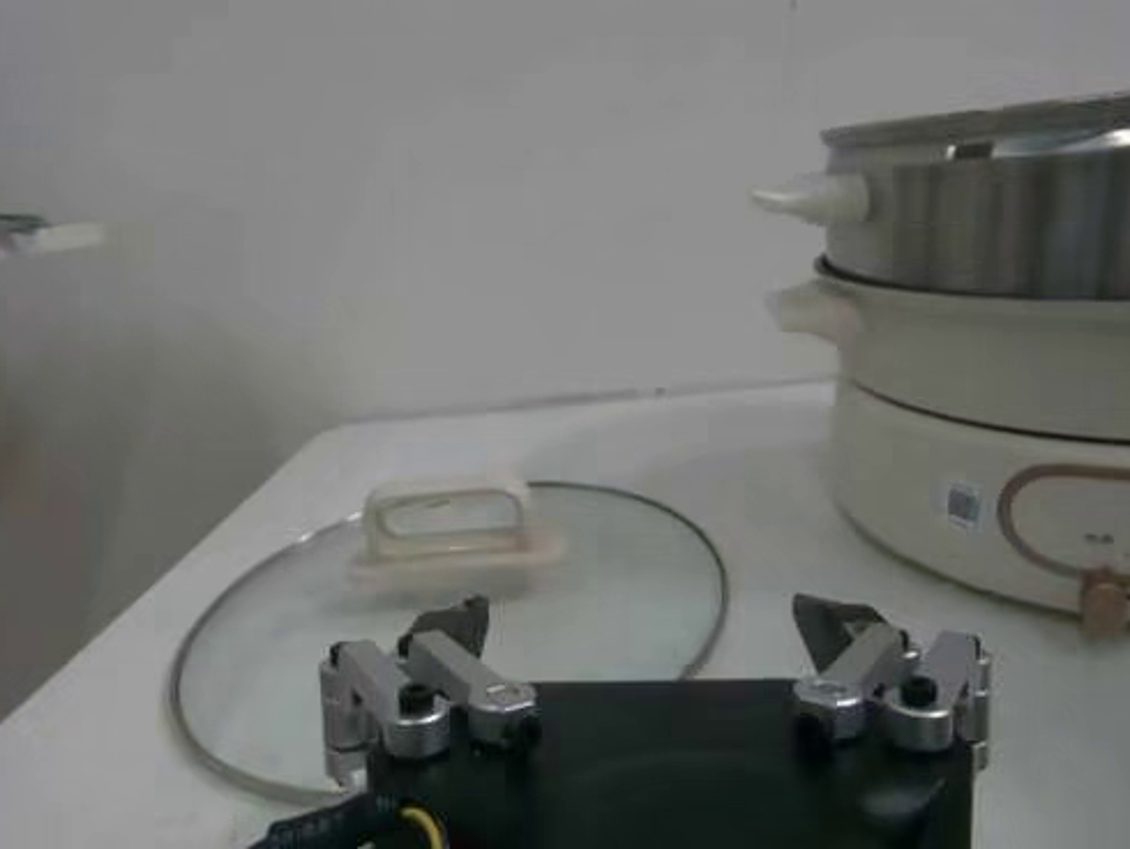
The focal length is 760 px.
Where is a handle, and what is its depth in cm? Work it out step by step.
Location: (824, 199)
Edges: (752, 199), (868, 199)
Apparent size = 868 - 752 = 116 px
Physical size ~ 6.1 cm
Distance from the camera = focal length * physical size / apparent size = 760 * 6.1 / 116 = 40.0 cm
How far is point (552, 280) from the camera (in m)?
0.706
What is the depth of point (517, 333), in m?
0.724
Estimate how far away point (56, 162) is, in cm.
68.1
